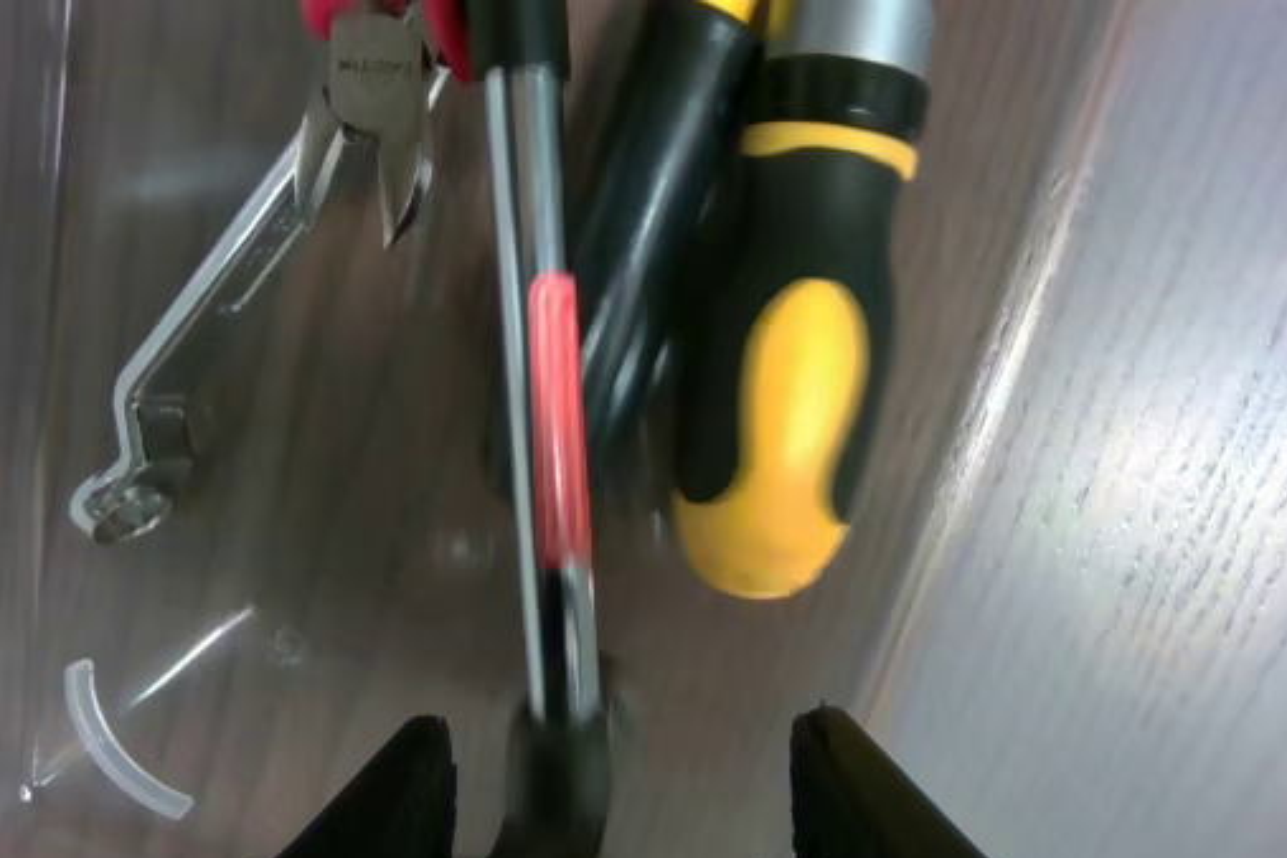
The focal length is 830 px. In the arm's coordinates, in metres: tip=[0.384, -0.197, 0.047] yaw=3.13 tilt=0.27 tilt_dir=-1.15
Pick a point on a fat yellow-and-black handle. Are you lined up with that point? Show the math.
Fat yellow-and-black handle: at (790, 326)
Going straight down, the gripper lands at: (684, 579)
Gap right in the image ≈ 0.015 m
Gap up in the image ≈ 0.047 m
Image right, in the arm's axes = (cos(yaw), sin(yaw)) = (cos(3.13), sin(3.13)) = (-1.000, 0.012)
Image up, in the arm's axes = (-sin(yaw), cos(yaw)) = (-0.012, -1.000)
Move = gap right * image right + gap up * image up = 0.015 * (-1.000, 0.012) + 0.047 * (-0.012, -1.000) = (-0.016, -0.047) m
New position = tip + move = (0.384, -0.197) + (-0.016, -0.047) = (0.368, -0.244) m
Length of the move = sqrt((-0.016)^2 + (-0.047)^2) = 0.050 m
Lined up (within 0.02 m)? 0.050 >= 0.02, so no
